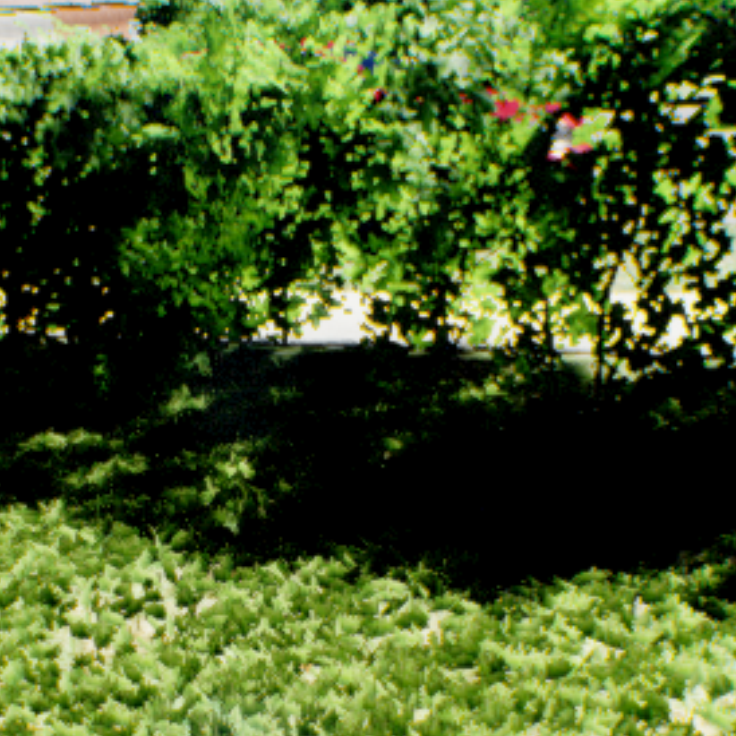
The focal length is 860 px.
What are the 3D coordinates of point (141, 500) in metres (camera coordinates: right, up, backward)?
(-1.03, -0.60, -3.76)

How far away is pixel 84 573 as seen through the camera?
3.20m

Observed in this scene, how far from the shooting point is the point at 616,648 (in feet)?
9.15

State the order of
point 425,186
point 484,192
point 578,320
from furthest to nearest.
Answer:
point 578,320 → point 484,192 → point 425,186

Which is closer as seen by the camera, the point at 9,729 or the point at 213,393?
the point at 9,729

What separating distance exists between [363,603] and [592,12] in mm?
2400

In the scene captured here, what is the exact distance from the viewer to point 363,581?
10.1 feet

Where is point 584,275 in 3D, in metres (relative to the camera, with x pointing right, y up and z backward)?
(0.89, 0.35, -4.04)

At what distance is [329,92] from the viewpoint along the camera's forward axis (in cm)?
512

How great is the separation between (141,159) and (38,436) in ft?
4.96

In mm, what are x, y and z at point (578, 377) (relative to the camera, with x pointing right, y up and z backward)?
(1081, -99, -4873)

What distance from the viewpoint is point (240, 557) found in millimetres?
3241

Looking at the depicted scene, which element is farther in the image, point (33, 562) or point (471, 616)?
point (33, 562)

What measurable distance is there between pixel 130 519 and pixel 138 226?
1622 mm

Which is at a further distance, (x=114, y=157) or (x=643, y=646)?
(x=114, y=157)

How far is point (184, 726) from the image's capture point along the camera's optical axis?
2400 mm

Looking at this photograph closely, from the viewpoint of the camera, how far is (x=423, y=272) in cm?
411

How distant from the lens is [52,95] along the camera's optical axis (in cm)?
430

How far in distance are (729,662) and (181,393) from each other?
10.7 ft

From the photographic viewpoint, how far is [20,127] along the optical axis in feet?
14.2

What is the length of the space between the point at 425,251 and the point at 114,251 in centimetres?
162

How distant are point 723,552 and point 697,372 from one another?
919 mm

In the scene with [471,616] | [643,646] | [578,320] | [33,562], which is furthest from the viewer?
[578,320]
